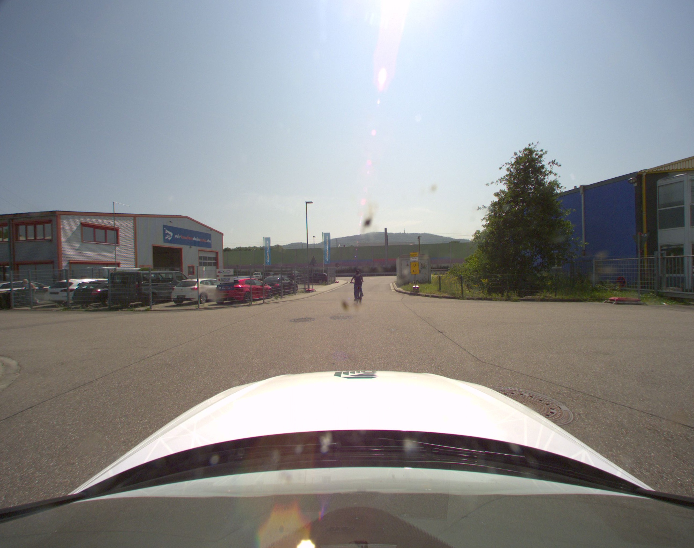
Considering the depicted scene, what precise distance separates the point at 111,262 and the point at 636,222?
3959 centimetres

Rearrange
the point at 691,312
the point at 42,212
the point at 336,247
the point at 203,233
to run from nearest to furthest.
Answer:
the point at 691,312, the point at 42,212, the point at 203,233, the point at 336,247

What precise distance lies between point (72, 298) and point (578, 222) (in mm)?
31845

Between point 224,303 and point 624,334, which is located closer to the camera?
point 624,334

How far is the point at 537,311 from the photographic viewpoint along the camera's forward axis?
9416mm

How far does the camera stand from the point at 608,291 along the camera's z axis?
521 inches

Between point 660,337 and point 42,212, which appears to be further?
point 42,212

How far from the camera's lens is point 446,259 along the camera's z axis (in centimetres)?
5825

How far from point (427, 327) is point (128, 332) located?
8377 mm

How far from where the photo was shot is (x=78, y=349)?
571cm

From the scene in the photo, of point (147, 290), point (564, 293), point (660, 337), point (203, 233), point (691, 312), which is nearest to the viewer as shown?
point (660, 337)

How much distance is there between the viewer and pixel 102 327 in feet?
27.6

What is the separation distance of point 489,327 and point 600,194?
669 inches

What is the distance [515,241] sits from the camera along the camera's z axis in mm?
17582

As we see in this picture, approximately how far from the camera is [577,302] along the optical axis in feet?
38.1

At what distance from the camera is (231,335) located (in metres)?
6.42

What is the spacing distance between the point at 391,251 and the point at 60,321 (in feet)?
179

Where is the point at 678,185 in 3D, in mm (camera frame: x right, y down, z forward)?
(16955, -4474, 13500)

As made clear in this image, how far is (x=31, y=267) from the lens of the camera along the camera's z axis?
69.1 feet

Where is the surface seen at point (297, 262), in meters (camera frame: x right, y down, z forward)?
(-13.41, -2.32, 63.80)

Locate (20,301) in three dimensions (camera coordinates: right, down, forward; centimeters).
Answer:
(-1902, 163, 1490)

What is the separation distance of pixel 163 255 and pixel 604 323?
51141 millimetres
